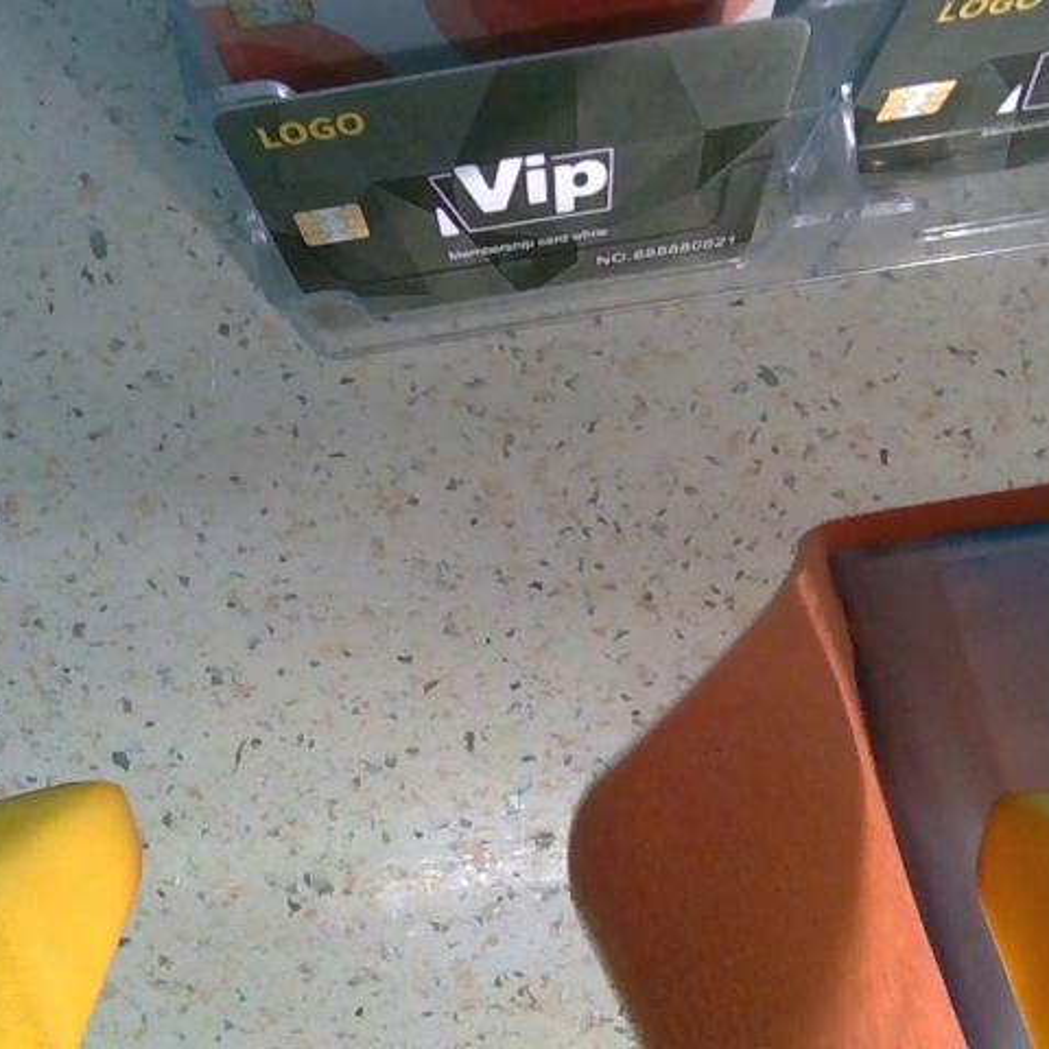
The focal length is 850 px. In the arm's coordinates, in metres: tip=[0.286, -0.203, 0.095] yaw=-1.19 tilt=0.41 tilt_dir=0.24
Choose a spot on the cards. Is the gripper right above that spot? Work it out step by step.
Cards: pixel (523, 175)
Spot straight below the gripper: (533, 661)
Offset right in the picture ≈ -0.002 m
Offset up in the picture ≈ 0.087 m
Picture right, in the arm's axes = (cos(yaw), sin(yaw)) = (cos(-1.19), sin(-1.19)) = (0.372, -0.928)
Picture up, in the arm's axes = (-sin(yaw), cos(yaw)) = (0.928, 0.372)
Move = offset right × picture right + offset up × picture up = -0.002 × (0.372, -0.928) + 0.087 × (0.928, 0.372) = (0.080, 0.034) m
Goal = tip + move = (0.286, -0.203) + (0.080, 0.034) = (0.366, -0.169) m
Length of the move = √(0.080² + 0.034²) = 0.087 m
Lined up (within 0.02 m)? 0.087 ≥ 0.02, so no
